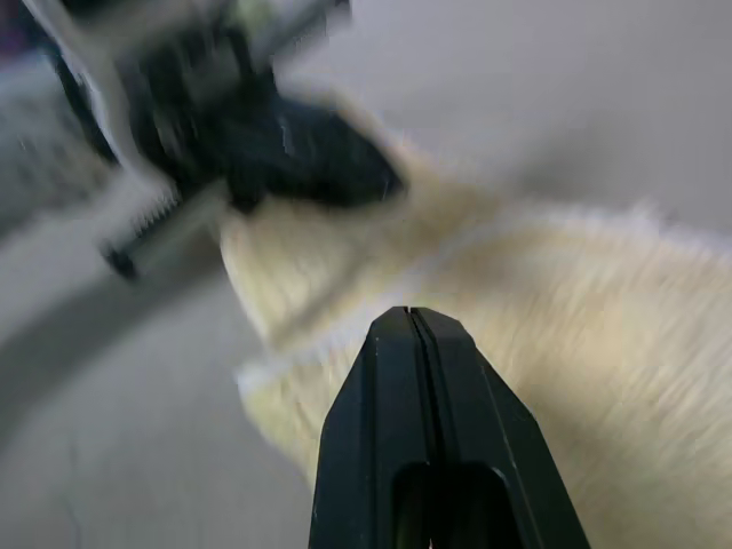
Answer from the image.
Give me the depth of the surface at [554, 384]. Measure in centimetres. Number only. 12.7
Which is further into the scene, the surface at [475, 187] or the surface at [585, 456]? surface at [475, 187]
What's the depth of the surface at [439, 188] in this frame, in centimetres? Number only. 19.2
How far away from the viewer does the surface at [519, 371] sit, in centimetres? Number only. 13.3
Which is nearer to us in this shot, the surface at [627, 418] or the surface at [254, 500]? surface at [627, 418]
